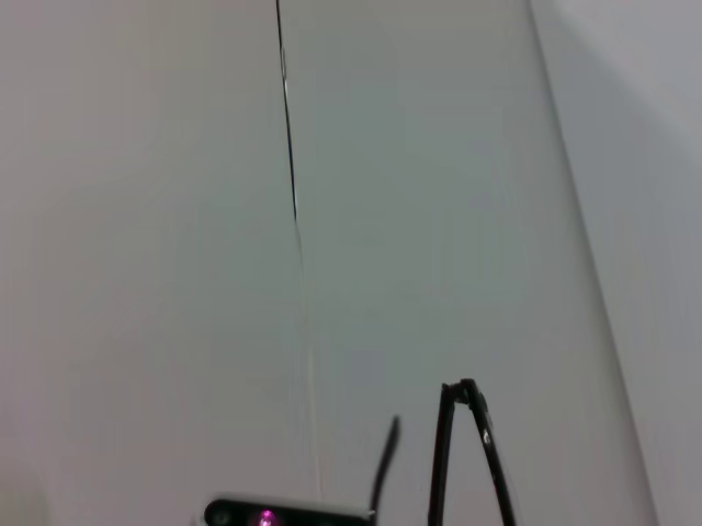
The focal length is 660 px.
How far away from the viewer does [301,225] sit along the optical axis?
1.949 feet

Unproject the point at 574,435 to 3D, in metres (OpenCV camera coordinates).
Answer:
(0.193, 0.153, 0.599)

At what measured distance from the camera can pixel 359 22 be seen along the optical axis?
0.664 m

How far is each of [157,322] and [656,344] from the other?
430 mm

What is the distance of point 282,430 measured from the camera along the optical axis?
543mm

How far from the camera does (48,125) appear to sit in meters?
0.571

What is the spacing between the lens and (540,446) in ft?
1.931

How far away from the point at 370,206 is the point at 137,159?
20.8 cm

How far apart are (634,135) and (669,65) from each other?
6.6 centimetres

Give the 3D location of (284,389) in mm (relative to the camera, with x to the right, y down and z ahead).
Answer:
(-61, 104, 552)

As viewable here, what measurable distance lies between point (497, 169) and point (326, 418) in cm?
29.4

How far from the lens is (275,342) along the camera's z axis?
0.561 m

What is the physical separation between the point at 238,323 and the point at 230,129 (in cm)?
17.9

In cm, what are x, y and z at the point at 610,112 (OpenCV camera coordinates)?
(23.2, -14.0, 61.7)

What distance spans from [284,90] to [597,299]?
36.0cm

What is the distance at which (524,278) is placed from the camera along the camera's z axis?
2.067ft

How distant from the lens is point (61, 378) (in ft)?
1.695

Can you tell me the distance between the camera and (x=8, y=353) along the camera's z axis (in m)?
0.513
